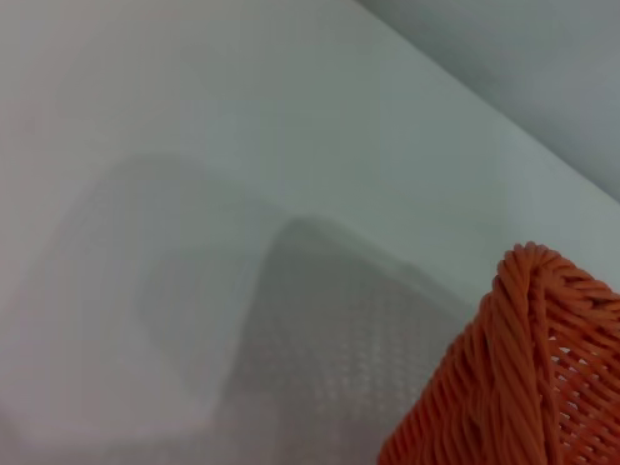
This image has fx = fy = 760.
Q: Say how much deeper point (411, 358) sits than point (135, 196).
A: 6.7 centimeters
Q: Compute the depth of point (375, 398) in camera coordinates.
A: 30.6 centimeters
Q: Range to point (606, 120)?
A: 49.0 centimeters
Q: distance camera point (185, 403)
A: 24.8 centimeters
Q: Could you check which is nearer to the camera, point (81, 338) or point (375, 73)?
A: point (81, 338)
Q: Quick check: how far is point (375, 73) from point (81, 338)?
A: 21.4 centimeters
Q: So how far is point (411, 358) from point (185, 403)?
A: 11.7 centimeters
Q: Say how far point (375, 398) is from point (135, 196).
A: 12.5 centimeters
